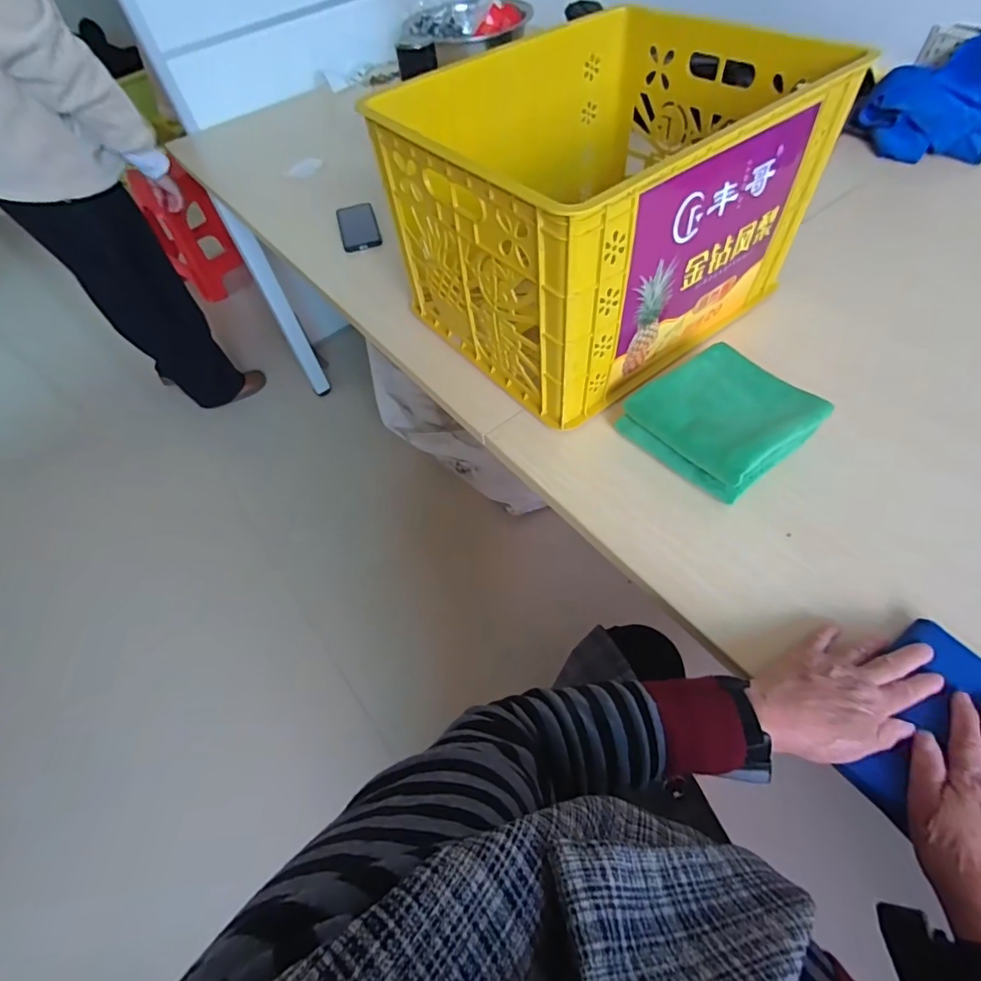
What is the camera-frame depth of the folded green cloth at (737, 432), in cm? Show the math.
Opposite edges: (615, 428), (831, 405)
Real size across the line of sight ≈ 26.0 cm
Apparent size = √((831 - 615)² + (428 - 405)²) = 217 px
Focal length ≈ 500 px
Depth = focal length × real size / apparent size = 500 × 26.0 / 217 = 59.9 cm
